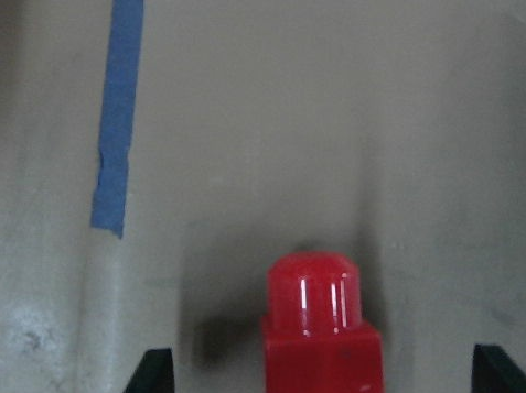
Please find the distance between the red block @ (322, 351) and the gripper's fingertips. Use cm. It measures 2.6 cm.
